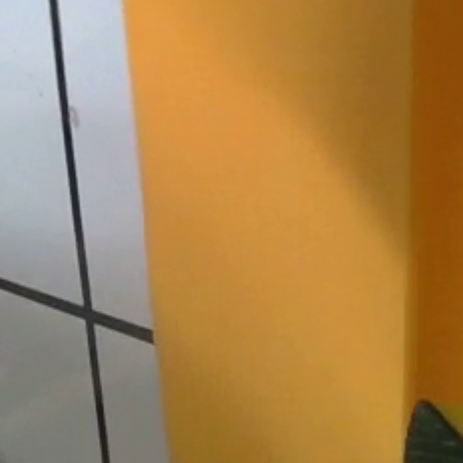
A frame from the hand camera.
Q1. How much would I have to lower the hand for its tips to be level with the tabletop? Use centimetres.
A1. 6.5 centimetres

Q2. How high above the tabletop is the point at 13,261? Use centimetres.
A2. 0.0 centimetres

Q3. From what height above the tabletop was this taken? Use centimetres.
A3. 12.2 centimetres

